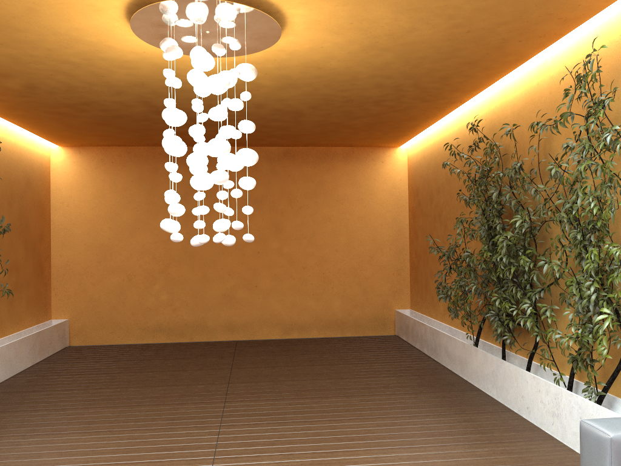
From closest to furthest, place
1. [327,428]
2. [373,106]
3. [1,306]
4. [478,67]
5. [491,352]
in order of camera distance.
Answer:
[327,428]
[478,67]
[491,352]
[373,106]
[1,306]

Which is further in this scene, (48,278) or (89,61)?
(48,278)

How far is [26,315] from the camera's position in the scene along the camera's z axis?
717 centimetres

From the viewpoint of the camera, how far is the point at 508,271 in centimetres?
422

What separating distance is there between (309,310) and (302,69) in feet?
15.0

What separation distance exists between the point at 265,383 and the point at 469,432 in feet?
7.56

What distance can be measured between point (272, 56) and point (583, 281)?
2.87 metres

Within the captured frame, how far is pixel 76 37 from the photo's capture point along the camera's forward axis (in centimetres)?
389

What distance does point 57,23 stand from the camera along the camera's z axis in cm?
364

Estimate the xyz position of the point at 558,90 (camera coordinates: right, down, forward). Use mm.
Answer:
(1998, -1149, 4326)

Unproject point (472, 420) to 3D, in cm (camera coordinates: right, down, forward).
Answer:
(133, 153, 441)

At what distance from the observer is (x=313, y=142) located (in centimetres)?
815

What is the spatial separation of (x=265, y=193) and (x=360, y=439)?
16.4ft

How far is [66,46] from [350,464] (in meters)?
3.66

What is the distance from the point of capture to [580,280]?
369 centimetres

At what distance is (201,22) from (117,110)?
9.48ft

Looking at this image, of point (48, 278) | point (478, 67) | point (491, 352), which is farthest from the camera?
point (48, 278)

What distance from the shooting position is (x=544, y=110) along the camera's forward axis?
4539 millimetres

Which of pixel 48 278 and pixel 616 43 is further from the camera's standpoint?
pixel 48 278

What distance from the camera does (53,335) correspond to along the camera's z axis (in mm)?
7455

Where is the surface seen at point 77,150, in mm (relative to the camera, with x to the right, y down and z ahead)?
(-3523, -1251, 8126)

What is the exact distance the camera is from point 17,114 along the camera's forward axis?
6.11 m

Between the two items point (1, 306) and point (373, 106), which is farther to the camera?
point (1, 306)
